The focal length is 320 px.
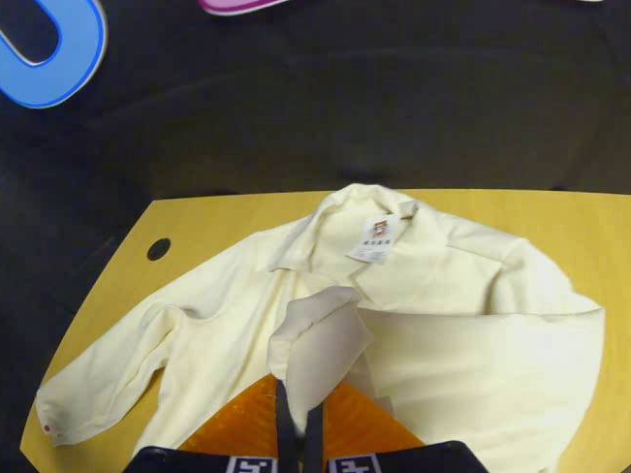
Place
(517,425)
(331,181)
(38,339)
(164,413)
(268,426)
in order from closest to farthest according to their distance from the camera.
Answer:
(268,426), (517,425), (164,413), (331,181), (38,339)

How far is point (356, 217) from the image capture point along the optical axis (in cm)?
42.3

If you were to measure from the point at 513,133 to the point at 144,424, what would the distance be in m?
0.596

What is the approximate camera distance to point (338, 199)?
0.431 m

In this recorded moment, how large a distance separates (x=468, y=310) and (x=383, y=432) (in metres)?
0.243

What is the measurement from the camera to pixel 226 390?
0.292 meters

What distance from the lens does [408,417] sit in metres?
0.195

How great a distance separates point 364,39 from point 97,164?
0.509 meters

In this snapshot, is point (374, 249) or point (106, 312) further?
point (106, 312)

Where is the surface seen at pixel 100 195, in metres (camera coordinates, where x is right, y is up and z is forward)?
(-0.438, 0.099, 0.523)

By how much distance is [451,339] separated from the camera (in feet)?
0.772

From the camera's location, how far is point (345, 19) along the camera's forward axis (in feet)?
0.678

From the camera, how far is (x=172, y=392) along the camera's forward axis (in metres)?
0.293

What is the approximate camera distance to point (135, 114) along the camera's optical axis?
344 mm

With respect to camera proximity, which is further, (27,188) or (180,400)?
(27,188)

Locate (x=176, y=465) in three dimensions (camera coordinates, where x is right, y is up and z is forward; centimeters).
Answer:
(-3.5, -6.9, 5.4)

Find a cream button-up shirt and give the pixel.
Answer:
(443,310)

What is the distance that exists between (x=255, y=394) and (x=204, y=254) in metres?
0.394
